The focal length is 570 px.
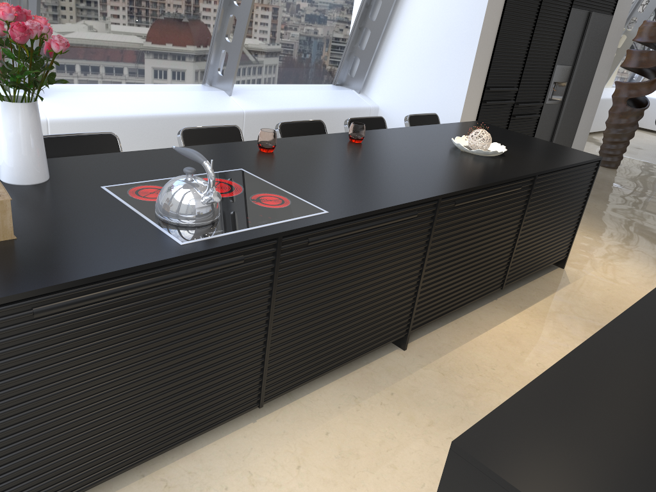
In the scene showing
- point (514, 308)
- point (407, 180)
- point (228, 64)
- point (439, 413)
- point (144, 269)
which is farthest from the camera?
point (228, 64)

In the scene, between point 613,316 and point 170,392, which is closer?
point 170,392

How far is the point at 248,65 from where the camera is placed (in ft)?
16.7

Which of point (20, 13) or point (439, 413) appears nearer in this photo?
point (20, 13)

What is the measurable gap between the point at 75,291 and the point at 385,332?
62.3 inches

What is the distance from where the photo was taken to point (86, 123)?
3845 mm

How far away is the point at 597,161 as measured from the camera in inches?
151

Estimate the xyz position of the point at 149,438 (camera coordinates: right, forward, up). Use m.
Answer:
(-0.60, 1.90, -0.64)

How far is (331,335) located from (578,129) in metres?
5.69

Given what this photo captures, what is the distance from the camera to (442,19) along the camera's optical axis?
5054 millimetres

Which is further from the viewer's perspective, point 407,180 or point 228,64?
point 228,64

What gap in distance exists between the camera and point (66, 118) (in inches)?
148

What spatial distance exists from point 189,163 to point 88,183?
492 millimetres

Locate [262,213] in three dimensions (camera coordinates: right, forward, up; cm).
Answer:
(-24, 207, 12)

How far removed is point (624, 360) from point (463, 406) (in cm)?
119

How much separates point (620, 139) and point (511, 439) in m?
7.27

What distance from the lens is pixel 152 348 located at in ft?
5.78

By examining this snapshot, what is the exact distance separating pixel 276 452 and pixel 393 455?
1.51ft

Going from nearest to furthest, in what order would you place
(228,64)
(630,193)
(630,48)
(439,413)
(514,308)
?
1. (439,413)
2. (514,308)
3. (228,64)
4. (630,193)
5. (630,48)

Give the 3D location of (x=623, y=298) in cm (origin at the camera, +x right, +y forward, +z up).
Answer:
(201, 387, -36)

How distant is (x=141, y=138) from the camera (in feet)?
13.6

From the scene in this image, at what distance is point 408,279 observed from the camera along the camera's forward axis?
8.84 ft

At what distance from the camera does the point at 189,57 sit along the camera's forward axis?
15.3ft
